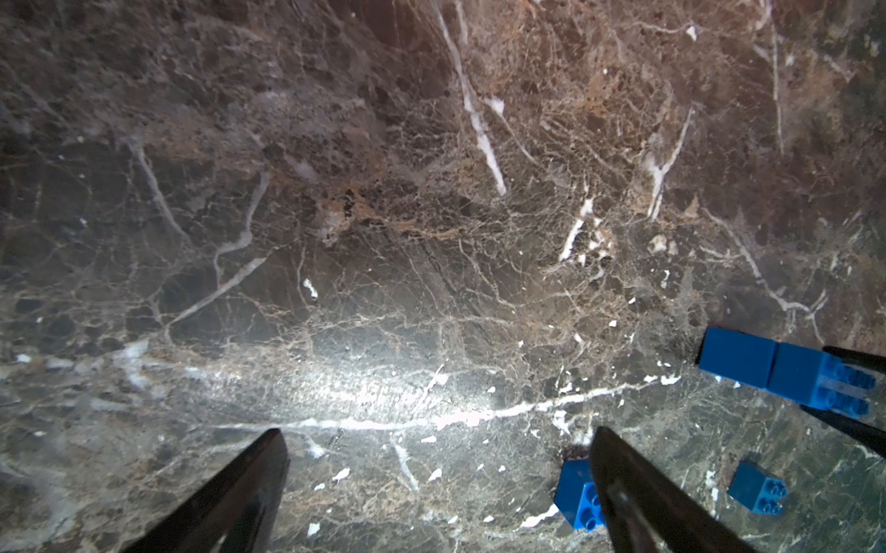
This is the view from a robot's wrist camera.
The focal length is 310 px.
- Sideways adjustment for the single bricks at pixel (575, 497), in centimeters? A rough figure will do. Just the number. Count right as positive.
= 9
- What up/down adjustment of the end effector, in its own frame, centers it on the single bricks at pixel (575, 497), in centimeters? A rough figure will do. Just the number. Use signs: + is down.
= 13
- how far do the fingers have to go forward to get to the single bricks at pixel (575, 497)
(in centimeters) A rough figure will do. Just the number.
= 6
